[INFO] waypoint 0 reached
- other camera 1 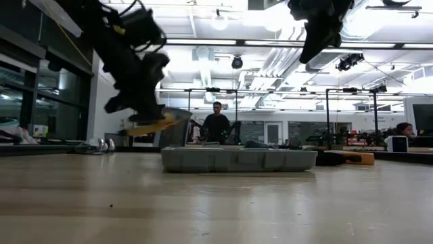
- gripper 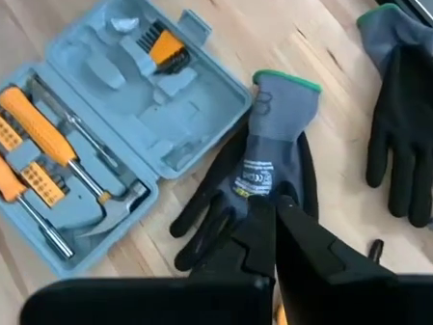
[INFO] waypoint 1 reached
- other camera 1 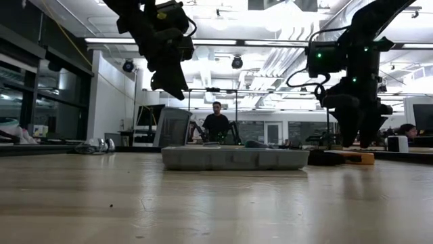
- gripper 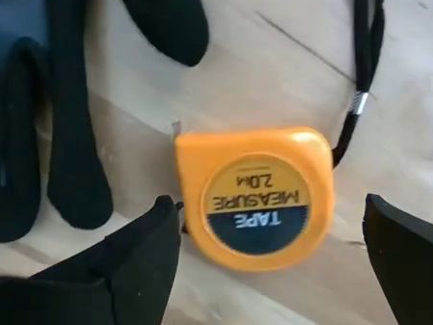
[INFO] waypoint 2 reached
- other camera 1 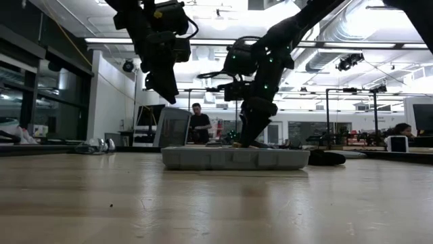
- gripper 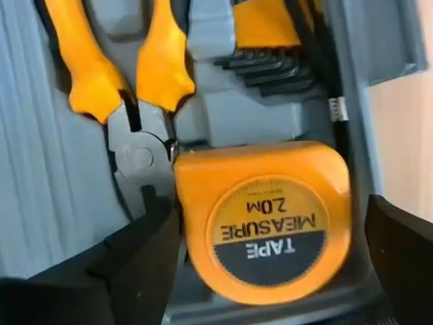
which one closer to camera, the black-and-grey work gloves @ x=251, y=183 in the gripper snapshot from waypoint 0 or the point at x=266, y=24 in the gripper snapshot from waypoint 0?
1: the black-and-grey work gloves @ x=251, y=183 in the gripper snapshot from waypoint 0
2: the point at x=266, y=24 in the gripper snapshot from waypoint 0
1
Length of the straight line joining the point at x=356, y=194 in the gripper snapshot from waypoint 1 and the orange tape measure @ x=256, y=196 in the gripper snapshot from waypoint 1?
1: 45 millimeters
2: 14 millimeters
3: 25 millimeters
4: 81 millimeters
1
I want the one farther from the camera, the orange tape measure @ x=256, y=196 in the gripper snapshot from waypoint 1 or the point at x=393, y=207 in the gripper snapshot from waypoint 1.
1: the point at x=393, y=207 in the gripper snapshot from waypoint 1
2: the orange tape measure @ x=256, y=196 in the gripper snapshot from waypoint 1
2
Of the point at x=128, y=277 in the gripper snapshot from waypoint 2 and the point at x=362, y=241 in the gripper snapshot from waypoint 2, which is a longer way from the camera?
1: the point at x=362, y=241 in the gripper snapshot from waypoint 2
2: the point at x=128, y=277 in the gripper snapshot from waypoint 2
1
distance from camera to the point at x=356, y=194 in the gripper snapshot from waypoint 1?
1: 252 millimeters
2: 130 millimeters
2
